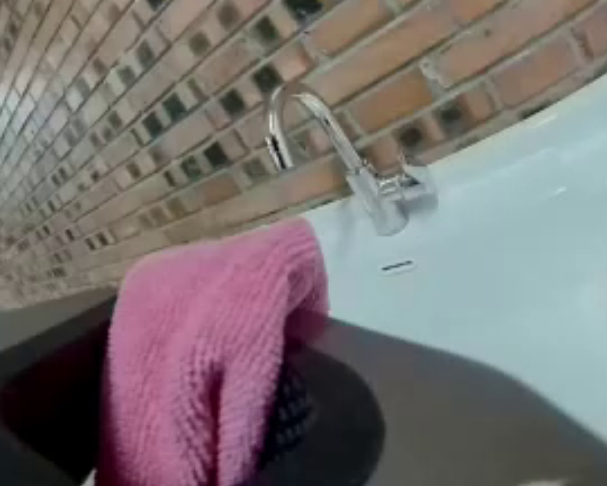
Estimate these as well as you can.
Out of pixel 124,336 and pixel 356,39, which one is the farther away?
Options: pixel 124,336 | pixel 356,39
pixel 356,39
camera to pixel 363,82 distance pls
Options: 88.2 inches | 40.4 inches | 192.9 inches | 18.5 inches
18.5 inches
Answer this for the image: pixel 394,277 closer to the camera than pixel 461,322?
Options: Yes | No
No
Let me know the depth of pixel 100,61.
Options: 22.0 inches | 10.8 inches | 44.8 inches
22.0 inches
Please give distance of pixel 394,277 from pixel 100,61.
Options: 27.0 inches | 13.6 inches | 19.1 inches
27.0 inches
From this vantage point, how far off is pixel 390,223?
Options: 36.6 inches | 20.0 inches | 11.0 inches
20.0 inches
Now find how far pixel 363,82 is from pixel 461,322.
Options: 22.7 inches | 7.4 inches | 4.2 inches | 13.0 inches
13.0 inches
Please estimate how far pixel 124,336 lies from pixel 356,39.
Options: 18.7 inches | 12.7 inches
18.7 inches
